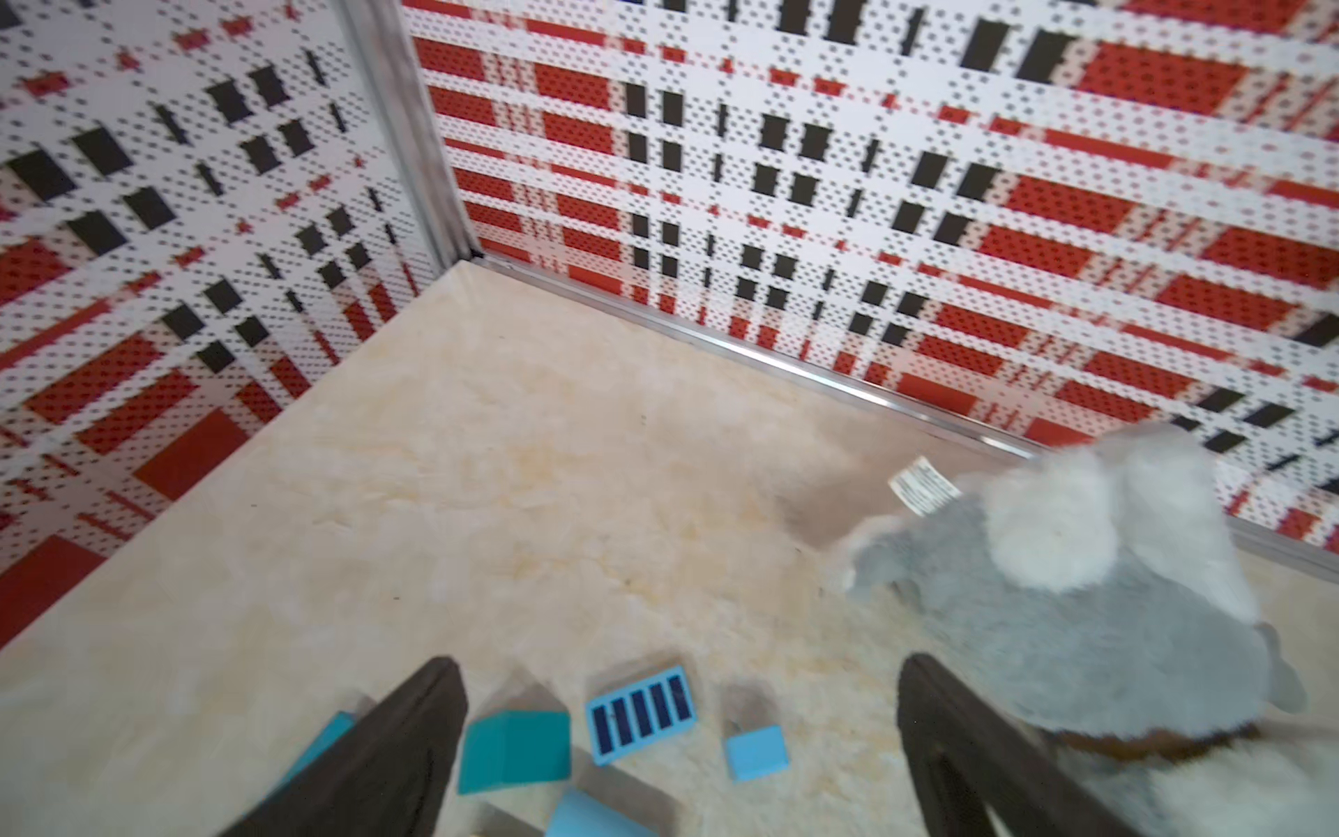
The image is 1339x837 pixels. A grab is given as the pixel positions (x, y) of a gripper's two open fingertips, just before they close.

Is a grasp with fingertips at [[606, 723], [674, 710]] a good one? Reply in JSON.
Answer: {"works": false, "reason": "too_narrow"}

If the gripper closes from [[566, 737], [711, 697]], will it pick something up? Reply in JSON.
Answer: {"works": true}

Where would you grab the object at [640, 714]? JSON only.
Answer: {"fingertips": [[628, 666], [654, 771]]}

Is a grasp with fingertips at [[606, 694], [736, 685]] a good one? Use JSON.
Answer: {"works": false, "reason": "misses"}

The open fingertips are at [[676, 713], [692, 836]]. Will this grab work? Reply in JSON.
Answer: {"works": false, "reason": "misses"}

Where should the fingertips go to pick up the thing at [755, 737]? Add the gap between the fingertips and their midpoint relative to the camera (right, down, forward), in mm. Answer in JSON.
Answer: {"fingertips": [[739, 713], [762, 806]], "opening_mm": 40, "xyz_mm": [40, 174, 255]}

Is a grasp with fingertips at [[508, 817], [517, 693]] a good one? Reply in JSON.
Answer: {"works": true}

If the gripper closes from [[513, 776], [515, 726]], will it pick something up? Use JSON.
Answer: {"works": false, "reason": "too_narrow"}

